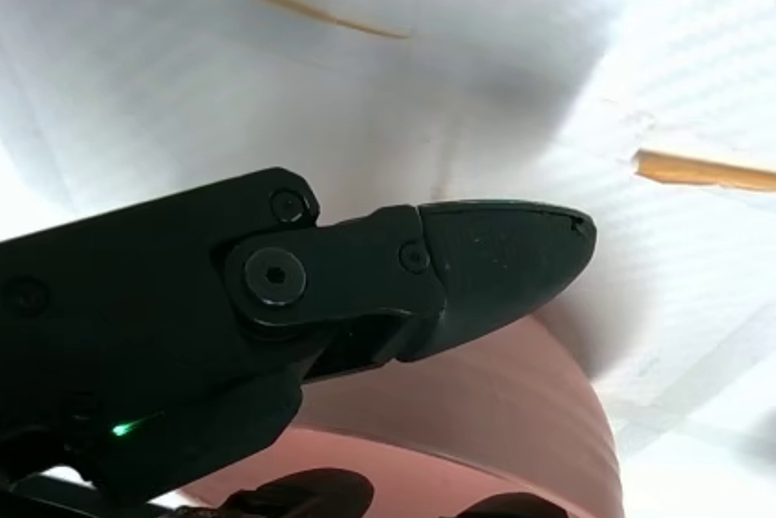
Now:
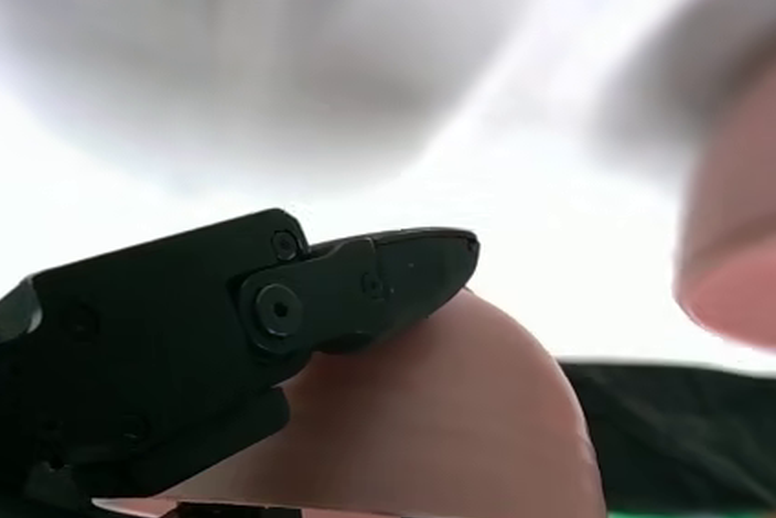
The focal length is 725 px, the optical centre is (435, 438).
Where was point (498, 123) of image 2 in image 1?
[655, 420]
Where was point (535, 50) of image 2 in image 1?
[697, 371]
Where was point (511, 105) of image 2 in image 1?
[670, 408]
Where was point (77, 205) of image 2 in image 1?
hidden
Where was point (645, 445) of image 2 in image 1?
out of view
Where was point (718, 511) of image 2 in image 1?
out of view
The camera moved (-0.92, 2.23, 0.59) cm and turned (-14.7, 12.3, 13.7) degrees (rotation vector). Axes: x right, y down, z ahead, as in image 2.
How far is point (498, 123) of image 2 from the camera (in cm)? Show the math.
In image 1: (655, 420)
Lens distortion: small
Without the rotation = (655, 420) rotated by (14.7, -12.3, -13.7) degrees = (467, 200)
Shift in y = 200 − 123 = 77 px
Pixels from centre = 200 − 438 = -238 px
Depth = (focal length × move down − pixels from centre × move ahead) ÷ shift = (725 × 2.23 − (-238) × 0.59) ÷ 77 = (1616.75 − (-140.42)) ÷ 77 = 1757.17 ÷ 77 = 22.8 cm
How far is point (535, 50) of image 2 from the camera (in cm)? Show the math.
In image 1: (697, 371)
Lens distortion: small
Without the rotation = (697, 371) rotated by (14.7, -12.3, -13.7) degrees = (498, 140)
Shift in y = 140 − 50 = 90 px
Pixels from centre = 140 − 438 = -298 px
Depth = (focal length × move down − pixels from centre × move ahead) ÷ shift = (725 × 2.23 − (-298) × 0.59) ÷ 90 = (1616.75 − (-175.82)) ÷ 90 = 1792.57 ÷ 90 = 19.9 cm
